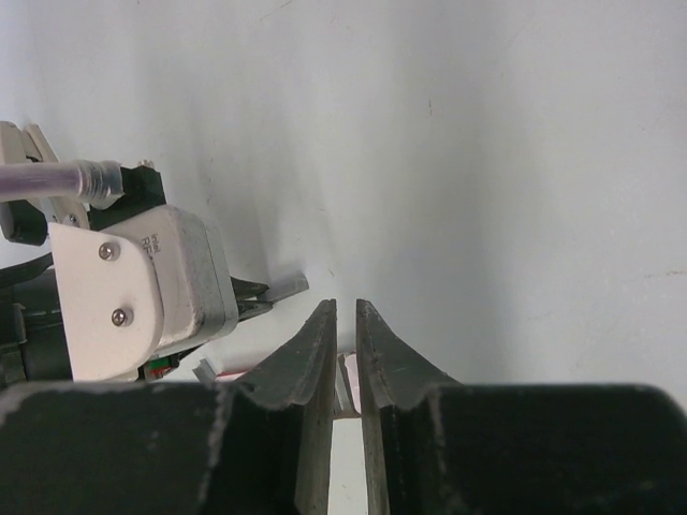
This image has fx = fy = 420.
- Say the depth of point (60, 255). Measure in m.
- 0.131 m
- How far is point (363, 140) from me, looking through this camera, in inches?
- 10.2 in
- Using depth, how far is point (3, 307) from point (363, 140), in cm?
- 19.7 cm
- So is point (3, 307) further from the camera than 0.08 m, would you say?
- Yes
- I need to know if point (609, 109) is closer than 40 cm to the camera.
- Yes
